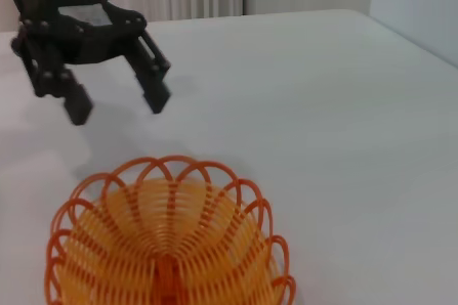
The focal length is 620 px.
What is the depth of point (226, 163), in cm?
50.1
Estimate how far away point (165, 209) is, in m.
0.415
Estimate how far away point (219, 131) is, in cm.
55.1
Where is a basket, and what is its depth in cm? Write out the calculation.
Pixel: (167, 242)
Endpoints: (51, 233), (273, 233)
Size in the image = 273 - 51 = 222 px
Physical size ~ 13.9 cm
Depth = focal length * physical size / size in the image = 620 * 13.9 / 222 = 38.8 cm
